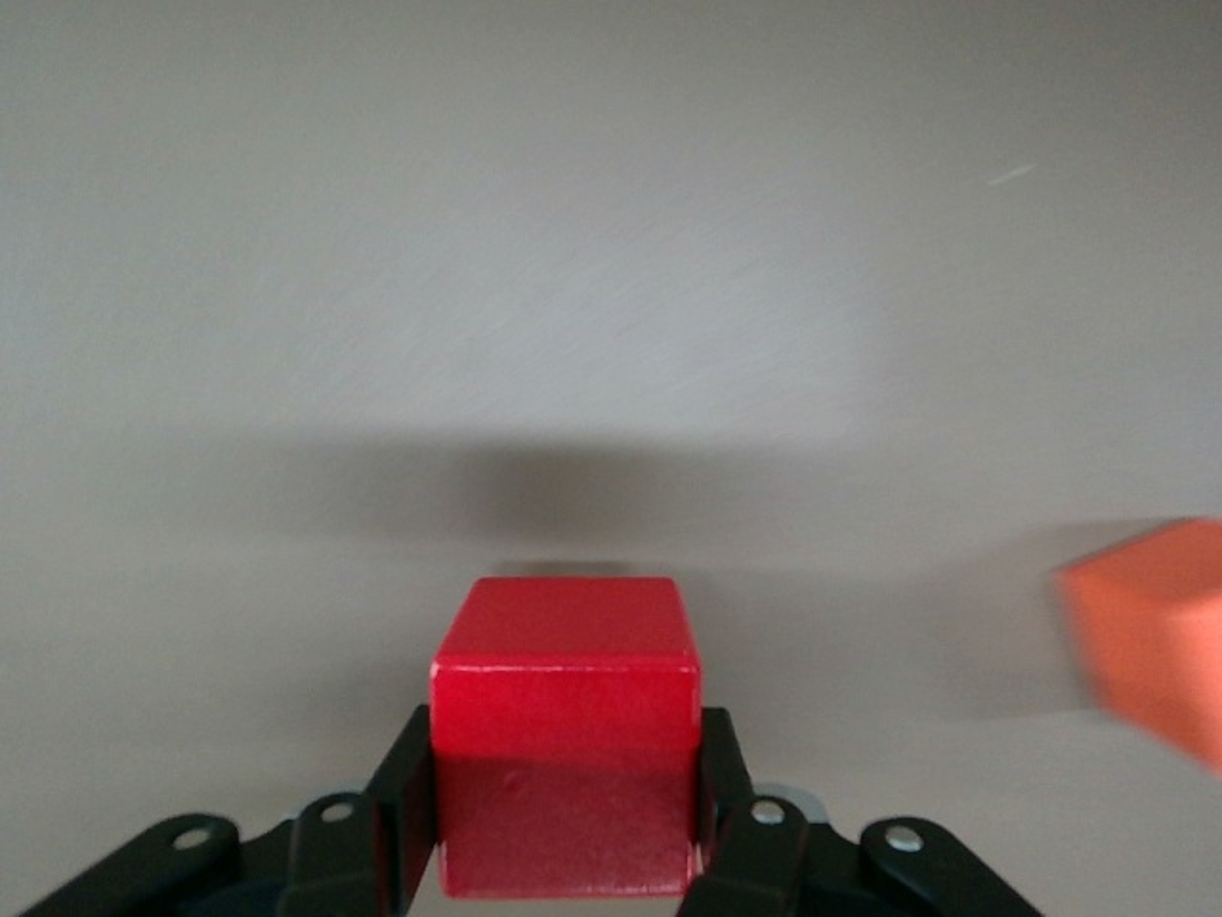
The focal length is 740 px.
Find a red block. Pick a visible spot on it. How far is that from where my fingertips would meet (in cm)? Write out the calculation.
Where the fingertips would meet: at (570, 746), depth ≈ 16.4 cm
Red block: at (568, 761), depth ≈ 14.0 cm
Ahead = object depth - fingertip depth = 14.0 - 16.4 = -2.4 cm
Right of the fingertips ≈ 0.1 cm
Down from the fingertips ≈ -0.6 cm
Total distance = sqrt(ahead^2 + right^2 + down^2) = sqrt((-2.4)^2 + 0.1^2 + (-0.6)^2) = 2.5 cm
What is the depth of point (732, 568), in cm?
23.9
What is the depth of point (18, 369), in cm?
22.2
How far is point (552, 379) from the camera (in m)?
0.23
